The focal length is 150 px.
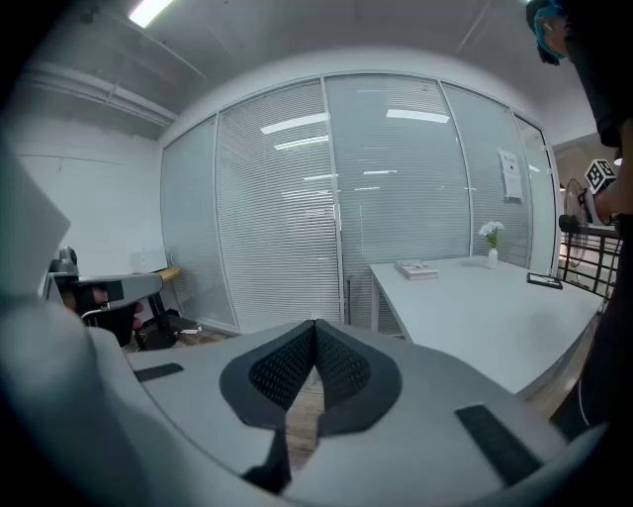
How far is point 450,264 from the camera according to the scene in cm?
74.3

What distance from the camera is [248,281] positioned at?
3.853ft

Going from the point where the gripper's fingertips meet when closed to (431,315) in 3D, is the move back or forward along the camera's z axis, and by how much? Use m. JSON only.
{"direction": "forward", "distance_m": 0.246}

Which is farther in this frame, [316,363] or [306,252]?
[306,252]

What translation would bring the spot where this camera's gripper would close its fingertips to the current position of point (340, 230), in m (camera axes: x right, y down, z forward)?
(0.161, -0.190, 0.894)

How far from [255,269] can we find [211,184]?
2.870ft

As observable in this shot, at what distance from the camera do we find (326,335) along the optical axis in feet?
0.283

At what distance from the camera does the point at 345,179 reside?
37.28 inches

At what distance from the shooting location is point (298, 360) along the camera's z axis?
0.081m

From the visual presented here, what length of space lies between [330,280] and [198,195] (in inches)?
56.44

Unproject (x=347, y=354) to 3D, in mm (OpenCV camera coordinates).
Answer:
(15, 55, 68)

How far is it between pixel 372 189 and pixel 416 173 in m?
0.343

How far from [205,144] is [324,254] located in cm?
157.5

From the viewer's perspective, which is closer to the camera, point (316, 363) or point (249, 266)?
point (316, 363)

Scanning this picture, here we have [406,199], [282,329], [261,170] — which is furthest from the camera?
[261,170]

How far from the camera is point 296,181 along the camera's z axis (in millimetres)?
1003

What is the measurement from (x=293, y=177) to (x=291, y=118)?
513mm

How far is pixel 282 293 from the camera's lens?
44.80 inches

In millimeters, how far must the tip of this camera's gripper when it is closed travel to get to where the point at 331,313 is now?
1086

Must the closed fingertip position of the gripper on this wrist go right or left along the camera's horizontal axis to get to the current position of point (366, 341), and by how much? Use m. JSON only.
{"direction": "right", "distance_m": 0.034}

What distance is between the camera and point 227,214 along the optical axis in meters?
1.124

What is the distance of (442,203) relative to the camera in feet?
2.758

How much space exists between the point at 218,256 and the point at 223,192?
1.853 feet

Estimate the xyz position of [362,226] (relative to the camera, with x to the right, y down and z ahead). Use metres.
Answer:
(0.298, -0.163, 0.973)

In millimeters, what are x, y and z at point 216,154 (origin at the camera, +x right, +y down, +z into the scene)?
(-933, -874, 1074)

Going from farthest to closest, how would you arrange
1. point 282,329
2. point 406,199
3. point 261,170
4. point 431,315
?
1. point 261,170
2. point 406,199
3. point 431,315
4. point 282,329
